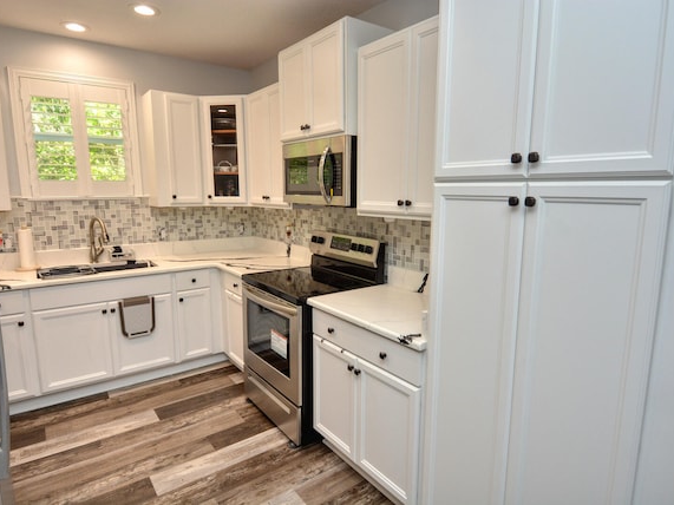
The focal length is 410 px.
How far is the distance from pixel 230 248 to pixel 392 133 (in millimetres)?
2454

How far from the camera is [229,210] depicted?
159 inches

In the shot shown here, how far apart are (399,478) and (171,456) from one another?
1.34 meters

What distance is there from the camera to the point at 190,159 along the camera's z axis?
3.47 metres

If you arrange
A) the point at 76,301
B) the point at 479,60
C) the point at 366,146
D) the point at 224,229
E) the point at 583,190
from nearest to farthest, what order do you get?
the point at 583,190, the point at 479,60, the point at 366,146, the point at 76,301, the point at 224,229

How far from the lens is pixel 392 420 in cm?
181

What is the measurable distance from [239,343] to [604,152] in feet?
9.18

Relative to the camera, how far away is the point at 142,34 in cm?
303

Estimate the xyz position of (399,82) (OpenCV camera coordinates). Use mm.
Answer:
(308, -837, 2014)

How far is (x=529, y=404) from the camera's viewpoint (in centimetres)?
129

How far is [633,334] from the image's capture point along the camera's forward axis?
1.05 m

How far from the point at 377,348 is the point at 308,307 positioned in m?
0.53

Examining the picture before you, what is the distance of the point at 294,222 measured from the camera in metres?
3.57

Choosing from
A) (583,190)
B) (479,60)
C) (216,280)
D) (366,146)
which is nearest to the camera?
(583,190)

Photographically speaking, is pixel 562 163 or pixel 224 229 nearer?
pixel 562 163

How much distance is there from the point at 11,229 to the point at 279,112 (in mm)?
2155

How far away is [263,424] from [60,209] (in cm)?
229

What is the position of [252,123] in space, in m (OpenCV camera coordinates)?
(-0.70, -1.06, 3.37)

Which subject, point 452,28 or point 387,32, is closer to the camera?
point 452,28

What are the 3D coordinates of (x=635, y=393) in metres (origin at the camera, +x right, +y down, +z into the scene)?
(0.77, 0.37, 1.06)

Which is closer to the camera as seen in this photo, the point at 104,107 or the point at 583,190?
the point at 583,190

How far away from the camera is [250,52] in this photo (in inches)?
134

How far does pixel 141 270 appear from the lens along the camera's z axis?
306 cm
